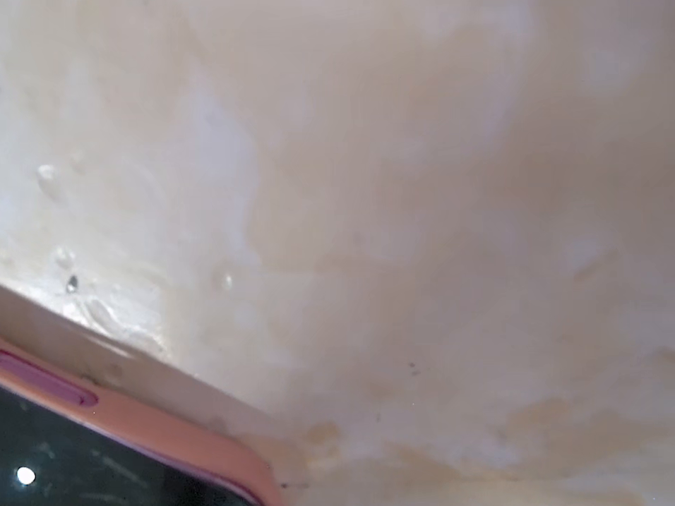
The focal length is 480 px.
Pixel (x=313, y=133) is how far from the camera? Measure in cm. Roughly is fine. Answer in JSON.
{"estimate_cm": 7}
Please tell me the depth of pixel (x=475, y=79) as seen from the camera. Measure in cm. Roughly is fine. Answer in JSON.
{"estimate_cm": 7}
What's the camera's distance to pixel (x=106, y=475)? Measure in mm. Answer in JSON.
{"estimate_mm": 71}
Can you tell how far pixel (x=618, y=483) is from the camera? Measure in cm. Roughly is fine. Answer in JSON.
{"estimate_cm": 9}
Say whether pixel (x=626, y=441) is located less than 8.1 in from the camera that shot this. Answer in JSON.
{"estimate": true}
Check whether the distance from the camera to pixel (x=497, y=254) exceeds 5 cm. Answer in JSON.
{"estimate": true}
